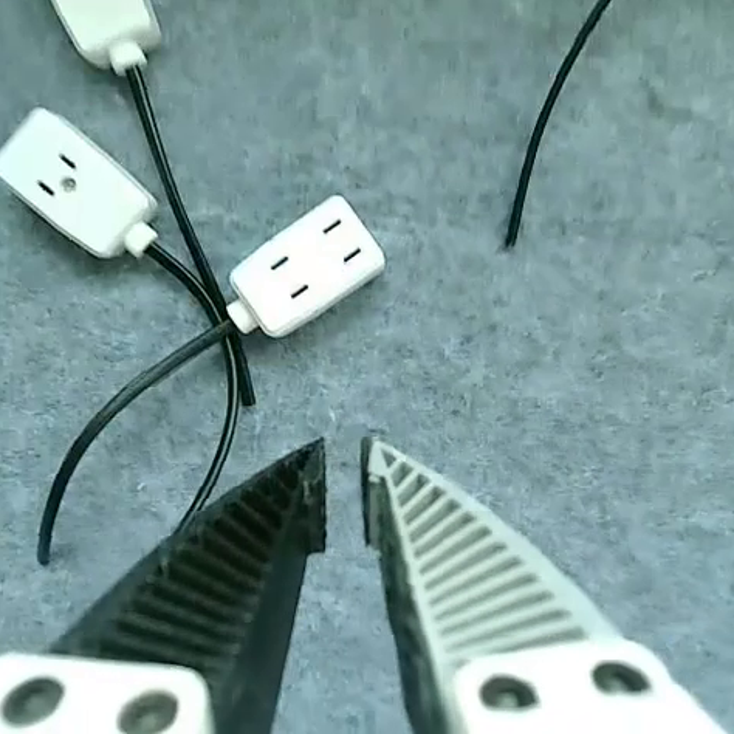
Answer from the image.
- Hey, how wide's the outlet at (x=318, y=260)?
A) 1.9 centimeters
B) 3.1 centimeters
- B) 3.1 centimeters
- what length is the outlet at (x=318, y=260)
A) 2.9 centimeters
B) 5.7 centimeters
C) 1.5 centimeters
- B) 5.7 centimeters
